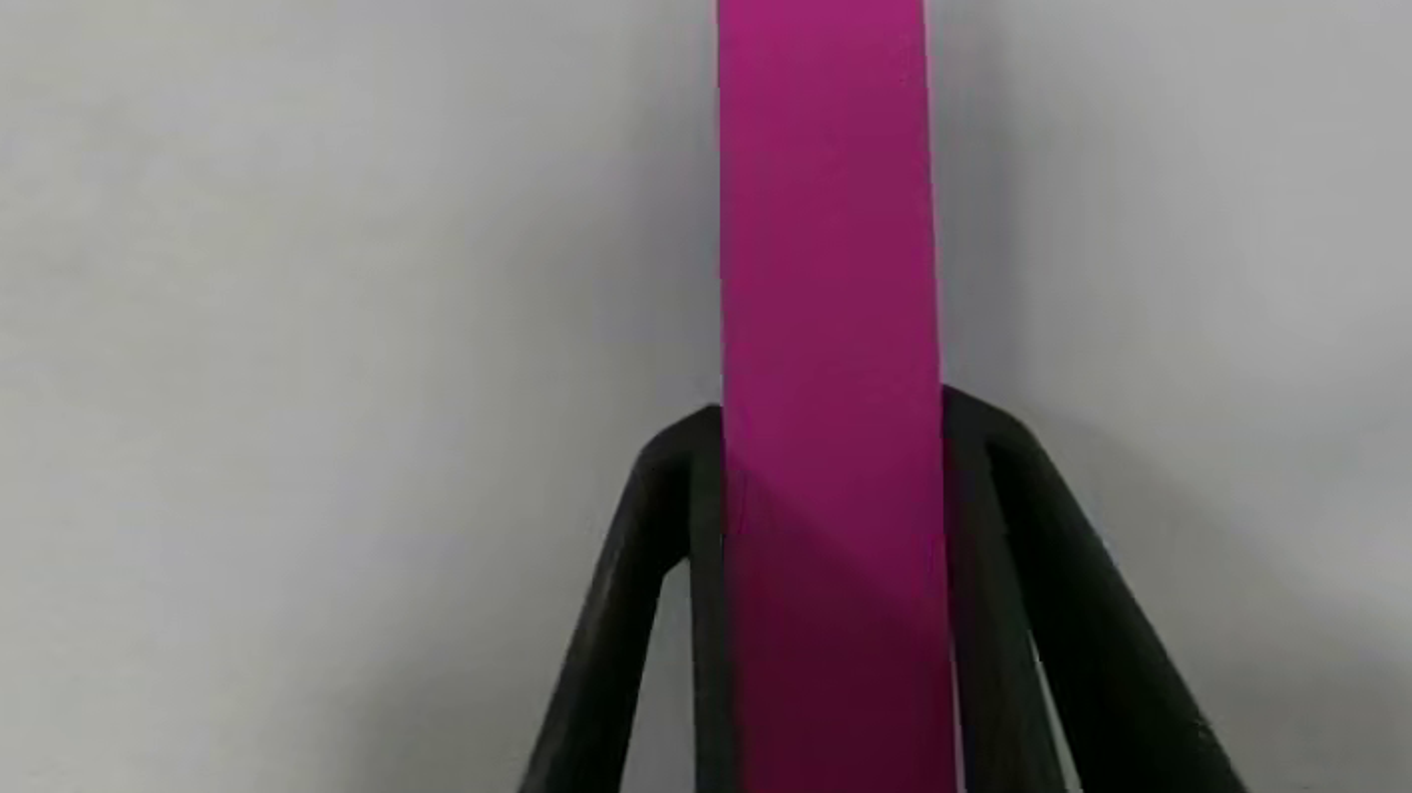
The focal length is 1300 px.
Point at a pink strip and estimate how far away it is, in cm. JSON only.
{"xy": [830, 359], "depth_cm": 11.8}
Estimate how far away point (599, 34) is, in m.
0.136
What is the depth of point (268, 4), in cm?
13.5
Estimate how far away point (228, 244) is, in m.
0.131
